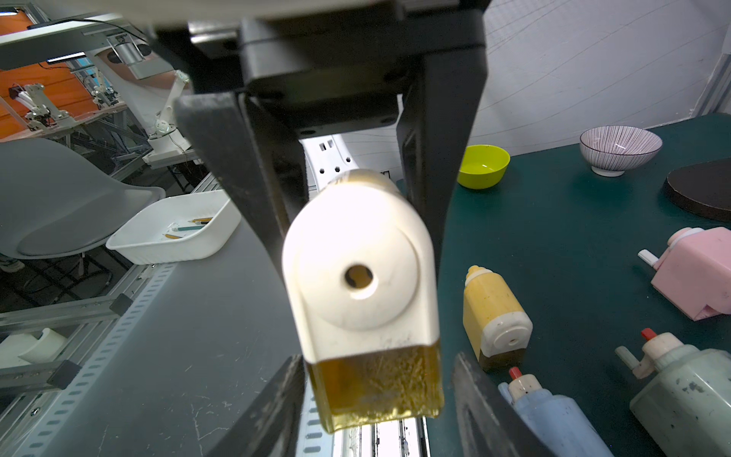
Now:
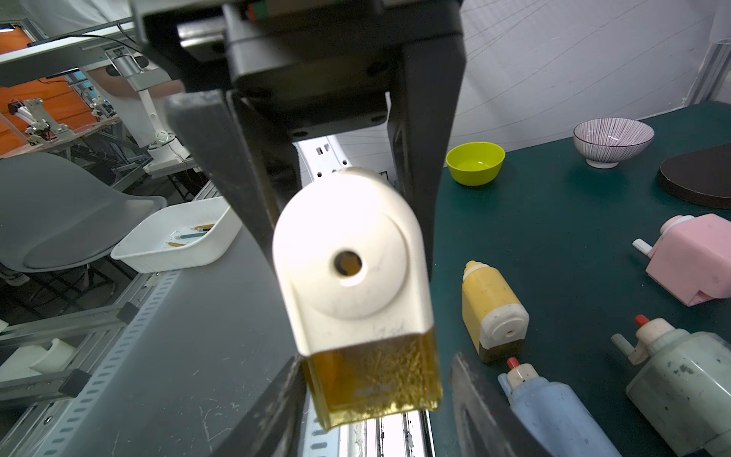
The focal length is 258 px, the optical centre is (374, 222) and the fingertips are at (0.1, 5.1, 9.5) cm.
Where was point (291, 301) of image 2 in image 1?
[299, 310]
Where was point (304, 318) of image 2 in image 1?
[311, 327]
